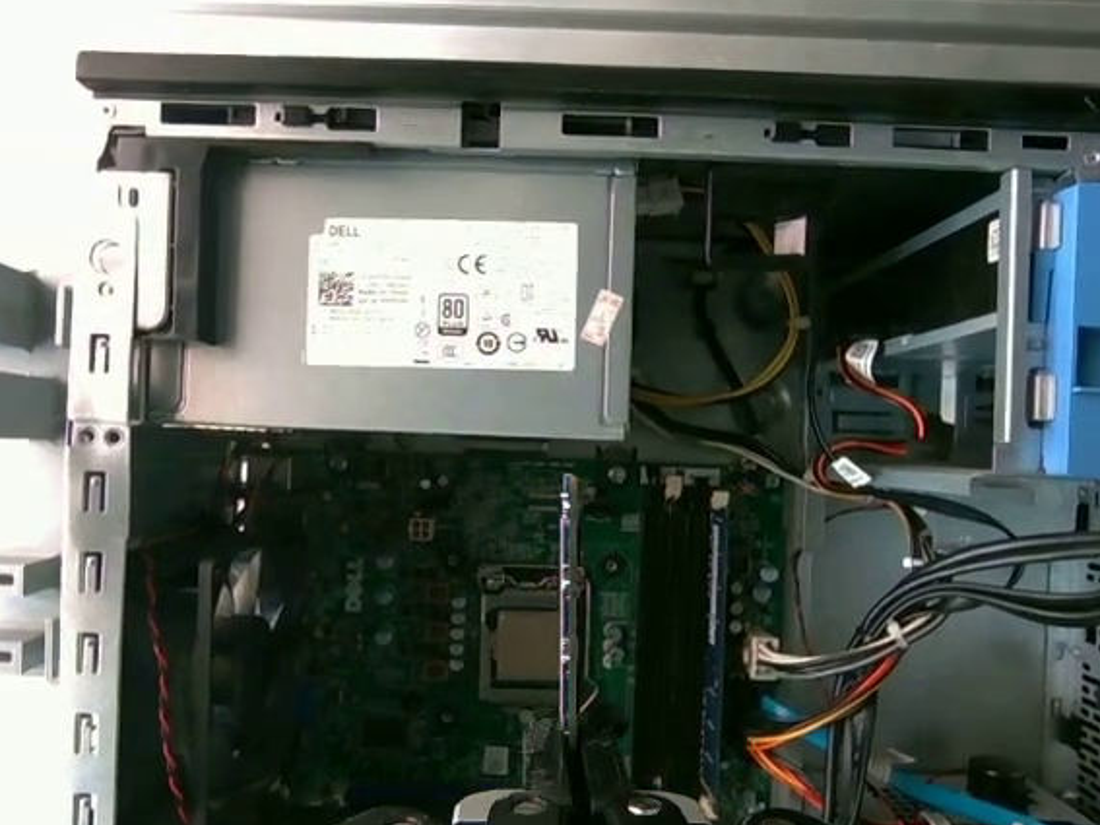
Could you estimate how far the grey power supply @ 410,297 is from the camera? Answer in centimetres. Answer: Its depth is about 22.1 centimetres.
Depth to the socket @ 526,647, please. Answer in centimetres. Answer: 35.7 centimetres, roughly.
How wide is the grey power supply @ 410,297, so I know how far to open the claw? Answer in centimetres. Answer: 7.7 centimetres or so.
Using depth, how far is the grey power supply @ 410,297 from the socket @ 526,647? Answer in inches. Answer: Looks like 7.7 inches.
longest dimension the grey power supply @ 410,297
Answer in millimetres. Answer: Approximately 119 millimetres.
